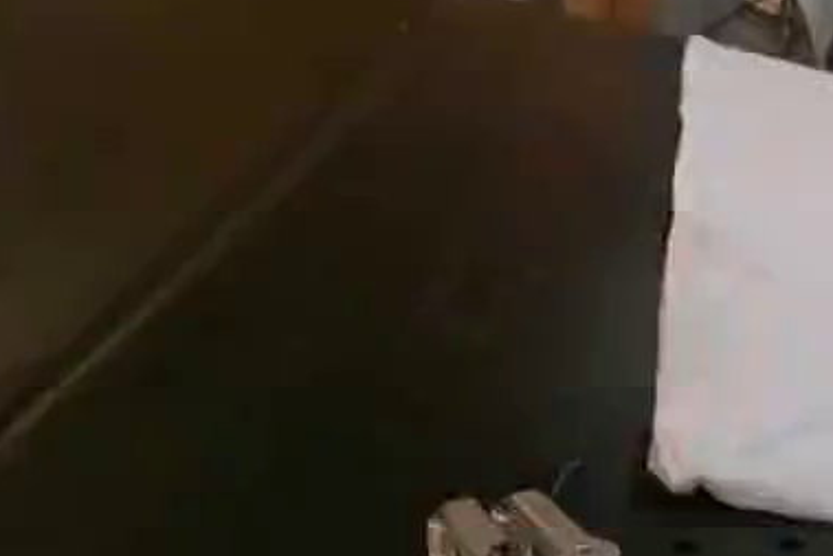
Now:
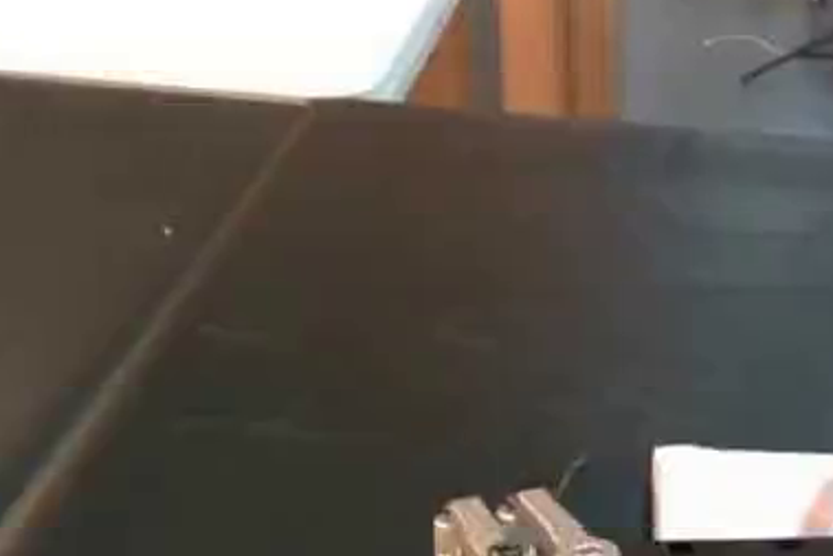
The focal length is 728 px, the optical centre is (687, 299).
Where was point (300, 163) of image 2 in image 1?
[466, 16]
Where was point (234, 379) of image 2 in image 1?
[446, 84]
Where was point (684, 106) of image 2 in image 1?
hidden
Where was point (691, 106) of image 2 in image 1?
hidden
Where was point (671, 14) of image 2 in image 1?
hidden
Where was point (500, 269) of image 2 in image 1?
[581, 73]
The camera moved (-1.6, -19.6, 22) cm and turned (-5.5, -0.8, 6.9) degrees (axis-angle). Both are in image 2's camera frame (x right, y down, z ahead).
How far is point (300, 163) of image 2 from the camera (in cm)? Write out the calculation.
Same point in image 1: (466, 16)
Lens distortion: small
Without the rotation = (466, 16) rotated by (5.5, 0.8, -6.9) degrees = (430, -36)
Disparity in y = -36 - 163 = -199 px
Pixels from centre = -36 - 299 = -335 px
Depth = (focal length * move down - pixels from centre * move ahead) / disparity = (728 * (-19.6) - (-335) * 22) / (-199) = (-14268.8 - (-7370)) / (-199) = -6898.8 / (-199) = 34.7 cm
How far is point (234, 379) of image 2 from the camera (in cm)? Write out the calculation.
Same point in image 1: (446, 84)
Lens distortion: small
Without the rotation = (446, 84) rotated by (5.5, 0.8, -6.9) degrees = (421, 38)
Disparity in y = 38 - 379 = -341 px
Pixels from centre = 38 - 299 = -261 px
Depth = (focal length * move down - pixels from centre * move ahead) / disparity = (728 * (-19.6) - (-261) * 22) / (-341) = (-14268.8 - (-5742)) / (-341) = -8526.8 / (-341) = 25.0 cm
